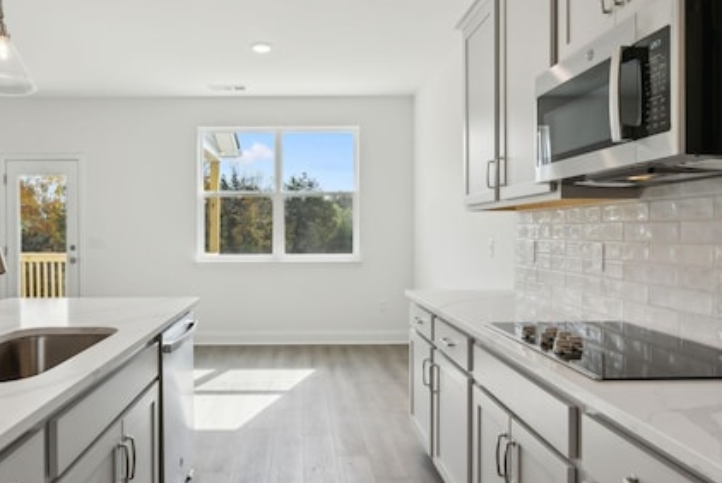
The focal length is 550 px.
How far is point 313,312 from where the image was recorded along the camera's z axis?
582 cm

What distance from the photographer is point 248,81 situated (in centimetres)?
509

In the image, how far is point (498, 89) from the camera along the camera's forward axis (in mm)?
2543

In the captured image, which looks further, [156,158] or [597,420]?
[156,158]

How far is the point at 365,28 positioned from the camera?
3.87m

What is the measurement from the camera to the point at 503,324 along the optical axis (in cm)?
207

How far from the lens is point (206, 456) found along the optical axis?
2874 millimetres

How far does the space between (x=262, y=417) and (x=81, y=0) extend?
111 inches

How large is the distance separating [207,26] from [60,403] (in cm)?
320

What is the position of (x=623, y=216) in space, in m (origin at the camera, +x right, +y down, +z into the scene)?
(0.96, -0.09, 2.18)

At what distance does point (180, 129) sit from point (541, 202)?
4341 mm

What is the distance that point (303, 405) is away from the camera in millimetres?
3760

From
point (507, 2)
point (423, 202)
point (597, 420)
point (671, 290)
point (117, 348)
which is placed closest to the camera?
point (597, 420)

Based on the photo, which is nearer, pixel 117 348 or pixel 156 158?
pixel 117 348

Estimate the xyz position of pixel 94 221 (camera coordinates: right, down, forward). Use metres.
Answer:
(-2.81, -0.21, 5.57)

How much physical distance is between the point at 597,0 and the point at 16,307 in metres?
2.52

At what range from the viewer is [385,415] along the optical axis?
3630mm

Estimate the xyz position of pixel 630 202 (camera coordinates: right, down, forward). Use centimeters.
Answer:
(96, -14, 214)

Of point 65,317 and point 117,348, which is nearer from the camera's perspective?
point 117,348

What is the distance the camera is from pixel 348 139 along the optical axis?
5931 millimetres

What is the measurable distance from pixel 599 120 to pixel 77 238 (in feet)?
17.6

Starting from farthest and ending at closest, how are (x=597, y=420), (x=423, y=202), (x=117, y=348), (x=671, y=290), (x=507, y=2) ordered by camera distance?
(x=423, y=202)
(x=507, y=2)
(x=671, y=290)
(x=117, y=348)
(x=597, y=420)

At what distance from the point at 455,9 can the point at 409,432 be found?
2.65m
